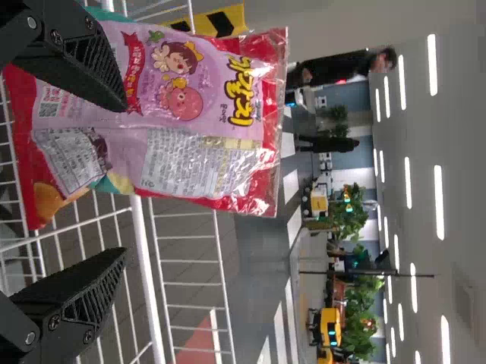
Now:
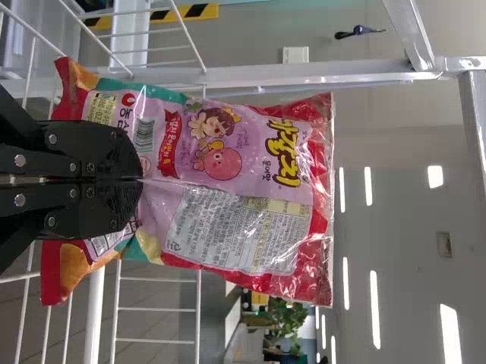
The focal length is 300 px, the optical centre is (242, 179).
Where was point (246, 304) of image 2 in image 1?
[306, 211]
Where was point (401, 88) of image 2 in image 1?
out of view
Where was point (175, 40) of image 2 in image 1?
out of view
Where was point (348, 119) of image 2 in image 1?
out of view
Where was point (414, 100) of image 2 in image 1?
out of view
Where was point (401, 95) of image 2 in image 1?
out of view
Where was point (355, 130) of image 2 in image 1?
out of view
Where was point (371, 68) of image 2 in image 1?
out of view
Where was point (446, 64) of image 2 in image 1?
out of view
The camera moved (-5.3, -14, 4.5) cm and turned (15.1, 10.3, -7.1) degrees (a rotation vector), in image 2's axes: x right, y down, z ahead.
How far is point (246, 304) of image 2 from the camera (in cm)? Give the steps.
Match in image 1: (306, 211)
Lens distortion: small
Without the rotation = (306, 211) rotated by (-15.1, -10.3, 7.1) degrees = (244, 299)
Shift in y = 299 - 304 = -5 px, too small to triangulate
Depth ~ 787.3 cm
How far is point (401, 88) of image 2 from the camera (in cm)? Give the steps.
Match in image 1: out of view, so can't triangulate
Depth ~ 127.2 cm
